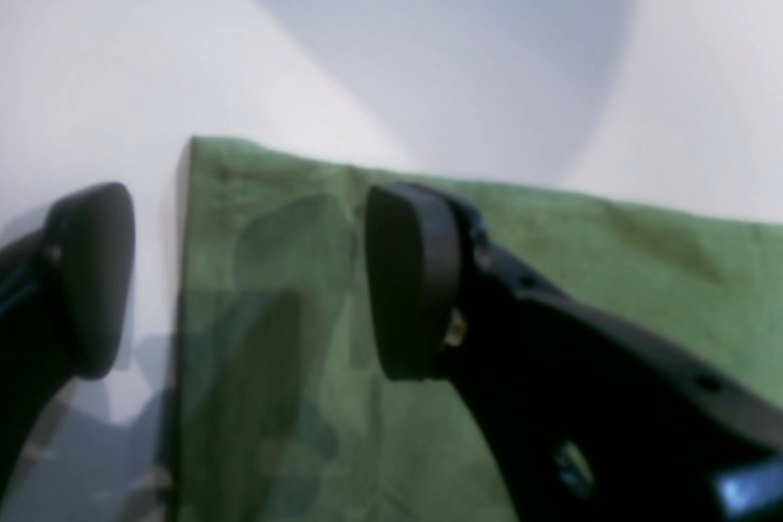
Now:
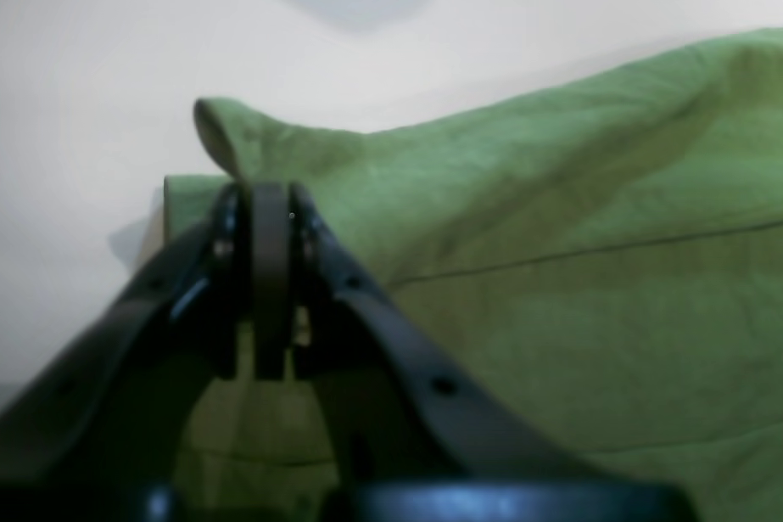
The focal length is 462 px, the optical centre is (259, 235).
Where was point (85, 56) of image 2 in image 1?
[79, 165]
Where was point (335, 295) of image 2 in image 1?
on the gripper
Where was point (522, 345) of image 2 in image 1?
out of view
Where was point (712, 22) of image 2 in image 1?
out of view
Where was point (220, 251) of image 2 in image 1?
on the gripper
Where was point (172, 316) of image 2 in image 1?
on the gripper
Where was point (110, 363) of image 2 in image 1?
on the gripper
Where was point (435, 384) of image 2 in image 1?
on the gripper
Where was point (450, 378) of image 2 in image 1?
on the gripper
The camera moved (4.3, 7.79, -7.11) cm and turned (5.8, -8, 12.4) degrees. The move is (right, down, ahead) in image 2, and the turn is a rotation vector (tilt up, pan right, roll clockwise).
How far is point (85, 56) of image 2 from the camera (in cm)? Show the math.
In image 1: (79, 165)
Lens distortion: small
With the camera's turn undone = (79, 165) rotated by (-5.8, 8, -12.4) degrees = (145, 245)
Parallax in y = 245 − 56 = 189 px
Pixels from centre = 245 − 235 = 10 px
Depth = (focal length × move down − pixels from centre × move ahead) ÷ parallax = (462 × 7.79 − 10 × (-7.11)) ÷ 189 = (3598.98 − (-71.1)) ÷ 189 = 3670.08 ÷ 189 = 19.4 cm
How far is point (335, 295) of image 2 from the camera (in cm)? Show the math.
In image 1: it moves with the camera, so can't triangulate
Depth by eye ≈ 8.2 cm
